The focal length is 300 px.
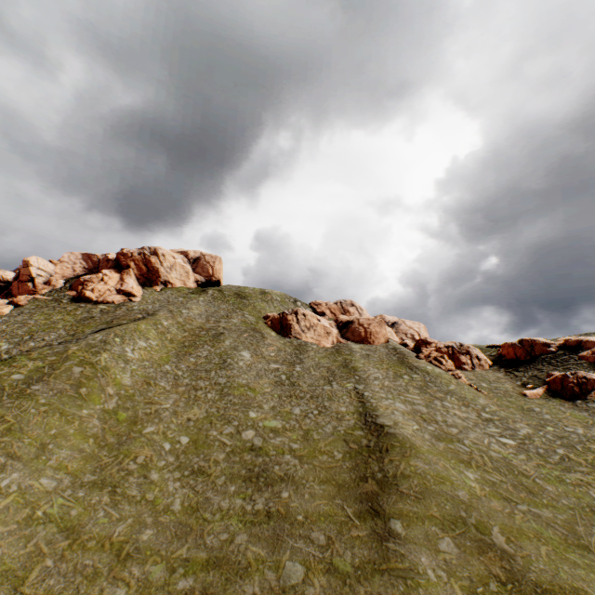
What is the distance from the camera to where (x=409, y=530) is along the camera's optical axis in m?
17.6

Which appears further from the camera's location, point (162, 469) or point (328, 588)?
point (162, 469)

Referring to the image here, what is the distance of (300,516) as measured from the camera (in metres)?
19.0

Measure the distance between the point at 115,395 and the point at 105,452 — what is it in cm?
729

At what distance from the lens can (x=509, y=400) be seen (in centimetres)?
3844

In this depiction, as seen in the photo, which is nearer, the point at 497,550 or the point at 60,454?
the point at 497,550

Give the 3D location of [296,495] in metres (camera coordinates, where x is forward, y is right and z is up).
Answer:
(20.80, -0.10, -13.81)

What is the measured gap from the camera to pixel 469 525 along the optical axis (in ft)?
59.2

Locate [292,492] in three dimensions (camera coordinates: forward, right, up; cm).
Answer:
(2106, -36, -1379)

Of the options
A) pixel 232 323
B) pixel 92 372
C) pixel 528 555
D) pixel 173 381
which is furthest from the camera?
pixel 232 323

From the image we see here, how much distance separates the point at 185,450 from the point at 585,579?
26317mm

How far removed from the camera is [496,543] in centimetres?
1703

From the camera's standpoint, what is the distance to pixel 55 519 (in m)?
17.7

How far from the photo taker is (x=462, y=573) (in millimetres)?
15383

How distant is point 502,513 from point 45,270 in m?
87.2

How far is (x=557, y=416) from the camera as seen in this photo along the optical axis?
3419cm

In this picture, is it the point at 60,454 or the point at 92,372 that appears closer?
the point at 60,454

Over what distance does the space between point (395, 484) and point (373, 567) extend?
6394 mm

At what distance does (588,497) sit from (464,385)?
19.8 metres

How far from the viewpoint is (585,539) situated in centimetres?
1778

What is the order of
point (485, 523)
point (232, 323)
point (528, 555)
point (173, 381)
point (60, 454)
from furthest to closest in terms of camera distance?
point (232, 323)
point (173, 381)
point (60, 454)
point (485, 523)
point (528, 555)

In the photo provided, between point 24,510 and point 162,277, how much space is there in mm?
60085

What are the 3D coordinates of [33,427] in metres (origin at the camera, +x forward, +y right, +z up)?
(22.89, -20.28, -9.98)
